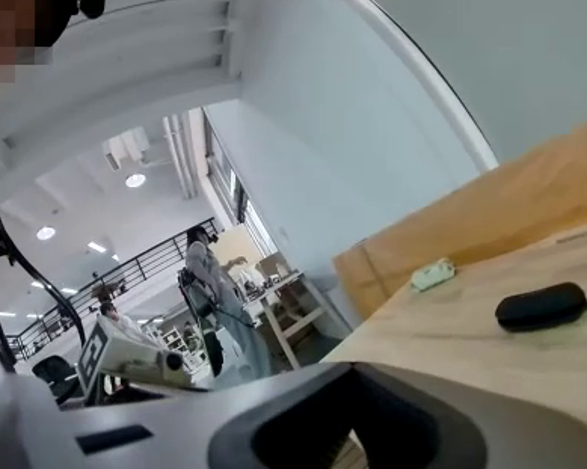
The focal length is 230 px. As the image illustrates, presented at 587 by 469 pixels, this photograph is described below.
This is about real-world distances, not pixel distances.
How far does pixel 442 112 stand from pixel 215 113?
9.801 ft

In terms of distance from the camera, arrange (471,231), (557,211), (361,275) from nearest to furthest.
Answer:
1. (557,211)
2. (471,231)
3. (361,275)

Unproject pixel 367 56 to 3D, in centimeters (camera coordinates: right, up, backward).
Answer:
(26.5, 75.2, -78.8)

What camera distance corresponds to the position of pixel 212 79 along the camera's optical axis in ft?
6.012

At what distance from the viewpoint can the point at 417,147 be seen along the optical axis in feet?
2.525

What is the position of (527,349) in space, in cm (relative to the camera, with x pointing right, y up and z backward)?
(36.1, -18.5, -21.4)

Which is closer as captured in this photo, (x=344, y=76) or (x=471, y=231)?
(x=471, y=231)

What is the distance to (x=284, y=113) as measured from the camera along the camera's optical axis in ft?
4.980

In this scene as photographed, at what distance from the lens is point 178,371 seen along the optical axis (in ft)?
0.689

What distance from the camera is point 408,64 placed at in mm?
677

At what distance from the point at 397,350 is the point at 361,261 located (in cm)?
82.1

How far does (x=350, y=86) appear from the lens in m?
0.937

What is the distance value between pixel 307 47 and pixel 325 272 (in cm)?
157.7

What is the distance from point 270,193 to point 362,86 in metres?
1.462

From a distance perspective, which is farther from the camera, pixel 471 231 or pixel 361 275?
pixel 361 275

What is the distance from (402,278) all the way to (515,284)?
65.8cm

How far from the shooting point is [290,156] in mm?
1651

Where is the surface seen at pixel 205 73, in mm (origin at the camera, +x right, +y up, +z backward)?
(-834, 1410, -1827)

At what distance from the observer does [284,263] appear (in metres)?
2.634

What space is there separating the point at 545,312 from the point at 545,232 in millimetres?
417

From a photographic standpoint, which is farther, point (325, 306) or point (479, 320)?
point (325, 306)

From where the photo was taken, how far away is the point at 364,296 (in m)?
1.376

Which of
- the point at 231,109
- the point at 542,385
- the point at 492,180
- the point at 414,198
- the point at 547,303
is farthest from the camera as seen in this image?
the point at 231,109
